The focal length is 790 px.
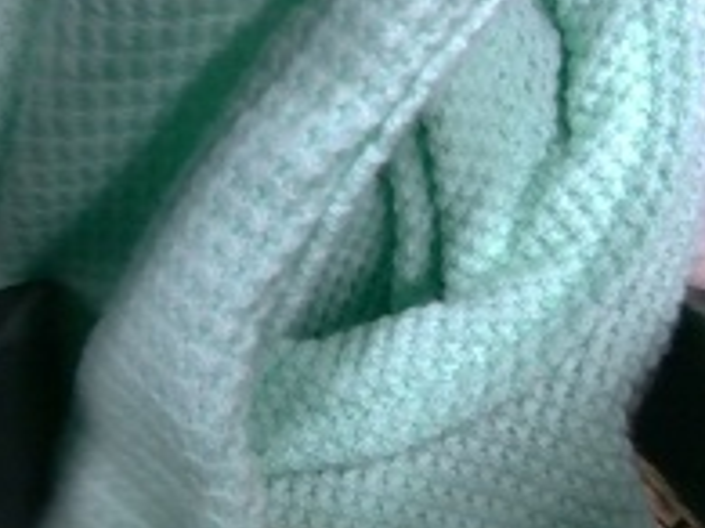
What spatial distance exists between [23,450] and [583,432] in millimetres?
57

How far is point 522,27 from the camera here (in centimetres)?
9.6

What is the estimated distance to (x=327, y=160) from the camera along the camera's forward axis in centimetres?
6.8

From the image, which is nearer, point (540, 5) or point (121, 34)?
point (121, 34)

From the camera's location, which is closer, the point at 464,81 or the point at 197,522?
the point at 197,522

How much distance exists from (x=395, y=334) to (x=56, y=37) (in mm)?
45

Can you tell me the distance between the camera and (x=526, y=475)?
0.081m

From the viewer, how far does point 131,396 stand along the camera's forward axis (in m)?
0.071

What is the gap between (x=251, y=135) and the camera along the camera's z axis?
0.068m

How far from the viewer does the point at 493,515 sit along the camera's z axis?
3.17 inches

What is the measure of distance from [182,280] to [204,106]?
0.019 m

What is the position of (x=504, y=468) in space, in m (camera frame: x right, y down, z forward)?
(0.015, 0.021, 0.081)

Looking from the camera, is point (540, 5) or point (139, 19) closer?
point (139, 19)

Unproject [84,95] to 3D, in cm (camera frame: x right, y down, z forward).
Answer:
(-2.7, -1.7, 7.7)

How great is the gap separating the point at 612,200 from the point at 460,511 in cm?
4.0

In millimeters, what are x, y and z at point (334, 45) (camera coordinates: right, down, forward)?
(-2, -19, 68)

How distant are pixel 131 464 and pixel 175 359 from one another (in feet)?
0.044

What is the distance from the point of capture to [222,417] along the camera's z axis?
0.070 metres

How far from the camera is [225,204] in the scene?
0.221 feet

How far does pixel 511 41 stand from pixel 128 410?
6.1 centimetres

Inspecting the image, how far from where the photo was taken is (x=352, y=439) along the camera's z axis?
0.078 m
